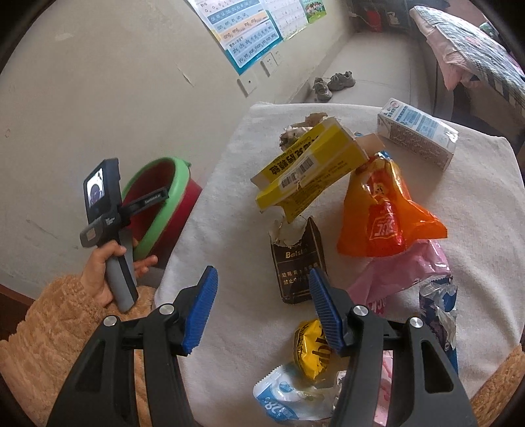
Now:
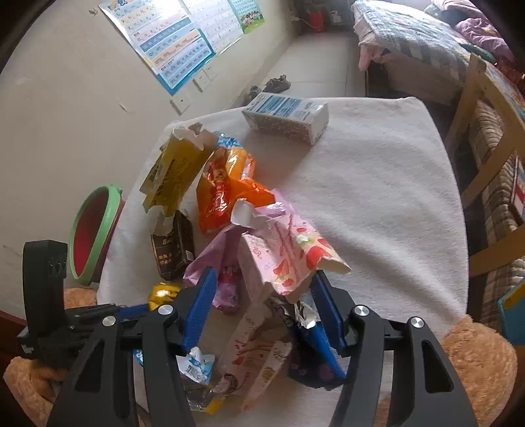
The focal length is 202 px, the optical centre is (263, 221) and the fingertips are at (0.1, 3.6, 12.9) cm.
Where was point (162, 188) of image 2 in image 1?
[301, 189]
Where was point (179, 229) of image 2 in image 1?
[316, 244]
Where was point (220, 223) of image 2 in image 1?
[393, 253]
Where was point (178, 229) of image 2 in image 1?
[314, 243]
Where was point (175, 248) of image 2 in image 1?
[308, 267]
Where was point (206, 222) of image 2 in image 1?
[368, 247]
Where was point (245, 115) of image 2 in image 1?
[380, 120]
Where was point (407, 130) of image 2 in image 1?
[505, 174]
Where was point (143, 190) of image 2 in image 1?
[257, 181]
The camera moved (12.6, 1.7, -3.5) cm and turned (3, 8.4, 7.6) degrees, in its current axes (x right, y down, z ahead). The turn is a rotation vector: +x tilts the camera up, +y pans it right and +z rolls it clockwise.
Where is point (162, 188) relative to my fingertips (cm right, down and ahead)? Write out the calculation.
Match in image 1: (301, 189)
Lens distortion: too large to triangulate
Estimated depth ≈ 22.1 cm
Right of the camera ≈ -12.3 cm
Down from the camera ≈ -4.0 cm
From the fingertips = (right, down, depth) - fingertips = (-12.3, -4.0, 22.1) - (0.1, 3.6, 12.9) = (-12.4, -7.6, 9.2) cm
Is that point where the fingertips would close? no
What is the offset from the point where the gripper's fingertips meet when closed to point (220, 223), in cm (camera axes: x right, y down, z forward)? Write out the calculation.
Match in image 1: (393, 253)
Lens distortion: too large to triangulate
Estimated depth ≈ 18.3 cm
Right of the camera = (x - centre x) · depth / focal length = (220 - 263) · 18.3 / 202 = -3.9 cm
Down from the camera = (y - centre y) · depth / focal length = (223 - 221) · 18.3 / 202 = 0.2 cm
From the fingertips = (right, down, depth) - fingertips = (-3.9, 0.2, 18.3) - (0.1, 3.6, 12.9) = (-4.0, -3.4, 5.4) cm
Is that point where the fingertips would close? no
